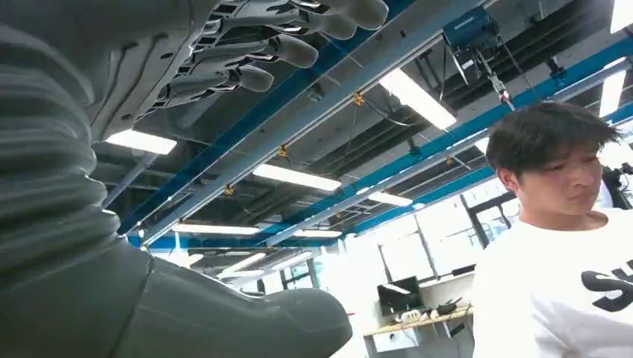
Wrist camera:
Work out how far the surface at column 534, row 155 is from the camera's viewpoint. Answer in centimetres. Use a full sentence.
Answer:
Along the camera's viewing axis, the surface at column 534, row 155 is 58.8 cm out.
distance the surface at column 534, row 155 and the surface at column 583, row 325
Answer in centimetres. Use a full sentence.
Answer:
The estimated distance from the surface at column 583, row 325 to the surface at column 534, row 155 is 29.1 cm.
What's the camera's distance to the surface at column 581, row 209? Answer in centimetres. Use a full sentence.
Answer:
The depth of the surface at column 581, row 209 is 59.3 cm.
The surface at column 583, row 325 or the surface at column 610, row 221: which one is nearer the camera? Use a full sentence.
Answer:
Of the surface at column 583, row 325 and the surface at column 610, row 221, the lower depth value goes to the surface at column 583, row 325.
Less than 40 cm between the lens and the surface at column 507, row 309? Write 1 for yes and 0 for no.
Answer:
0
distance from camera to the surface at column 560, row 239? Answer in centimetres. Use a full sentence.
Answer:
The estimated depth of the surface at column 560, row 239 from the camera is 60.8 cm.
